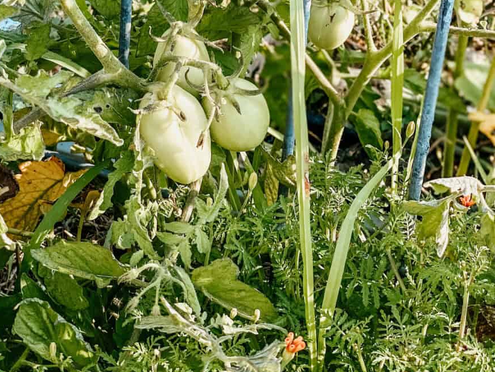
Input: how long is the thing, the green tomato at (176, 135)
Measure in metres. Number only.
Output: 0.062
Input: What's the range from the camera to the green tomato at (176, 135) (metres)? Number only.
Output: 0.940
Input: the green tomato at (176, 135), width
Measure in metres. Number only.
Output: 0.040
